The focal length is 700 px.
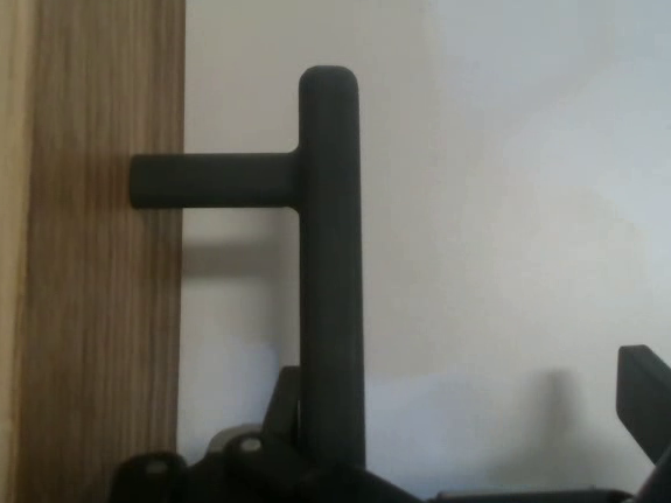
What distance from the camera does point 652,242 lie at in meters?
0.234

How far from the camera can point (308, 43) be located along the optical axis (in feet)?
0.820

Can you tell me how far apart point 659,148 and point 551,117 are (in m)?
0.037

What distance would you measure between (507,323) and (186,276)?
0.107 metres

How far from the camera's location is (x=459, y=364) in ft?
0.748

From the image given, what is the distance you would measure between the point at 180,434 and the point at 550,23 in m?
0.187

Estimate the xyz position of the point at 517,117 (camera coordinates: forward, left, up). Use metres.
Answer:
(0.242, -0.062, 0.046)

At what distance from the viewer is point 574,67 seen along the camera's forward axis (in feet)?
0.801

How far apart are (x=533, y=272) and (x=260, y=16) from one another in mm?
130

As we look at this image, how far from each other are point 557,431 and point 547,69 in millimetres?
121

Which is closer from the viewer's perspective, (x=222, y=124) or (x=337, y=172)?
(x=337, y=172)

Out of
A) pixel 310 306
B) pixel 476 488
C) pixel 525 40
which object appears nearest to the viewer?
pixel 310 306

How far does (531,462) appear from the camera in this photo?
0.222 meters

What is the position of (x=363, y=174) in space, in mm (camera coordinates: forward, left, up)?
(241, -10, 26)

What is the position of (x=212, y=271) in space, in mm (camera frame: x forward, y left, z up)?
(238, 41, -7)

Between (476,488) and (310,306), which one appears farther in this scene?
(476,488)

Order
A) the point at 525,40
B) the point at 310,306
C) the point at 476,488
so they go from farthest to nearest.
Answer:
the point at 525,40
the point at 476,488
the point at 310,306

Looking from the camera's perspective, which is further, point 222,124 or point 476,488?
point 222,124

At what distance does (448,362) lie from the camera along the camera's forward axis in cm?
22.8

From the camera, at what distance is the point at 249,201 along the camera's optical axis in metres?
0.153

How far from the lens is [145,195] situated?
15.4cm

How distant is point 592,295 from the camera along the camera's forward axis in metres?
0.231

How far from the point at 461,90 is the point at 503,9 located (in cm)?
3.3
